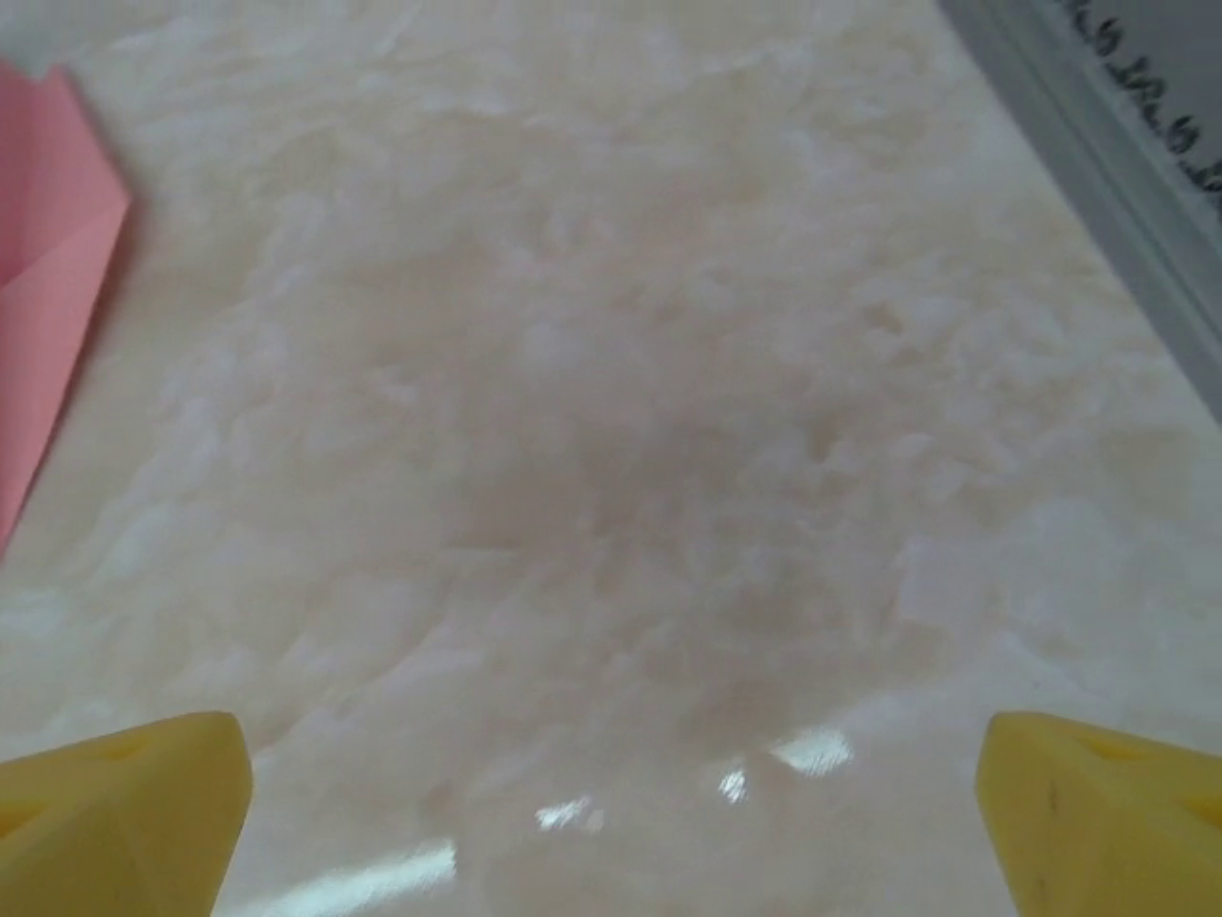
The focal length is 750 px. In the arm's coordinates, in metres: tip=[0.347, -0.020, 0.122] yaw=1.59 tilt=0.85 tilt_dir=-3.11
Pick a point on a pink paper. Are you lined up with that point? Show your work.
Pink paper: at (65, 201)
Where the gripper would land if lowered straight down: (620, 769)
Error right in the image ≈ -0.198 m
Error up in the image ≈ 0.191 m
Image right, in the arm's axes = (cos(yaw), sin(yaw)) = (cos(1.59), sin(1.59)) = (-0.019, 1.000)
Image up, in the arm's axes = (-sin(yaw), cos(yaw)) = (-1.000, -0.019)
Move = error right * image right + error up * image up = -0.198 * (-0.019, 1.000) + 0.191 * (-1.000, -0.019) = (-0.187, -0.202) m
Target = tip + move = (0.347, -0.020) + (-0.187, -0.202) = (0.160, -0.222) m
Length of the move = sqrt((-0.187)^2 + (-0.202)^2) = 0.275 m
Lined up (within 0.02 m)? 0.275 >= 0.02, so no
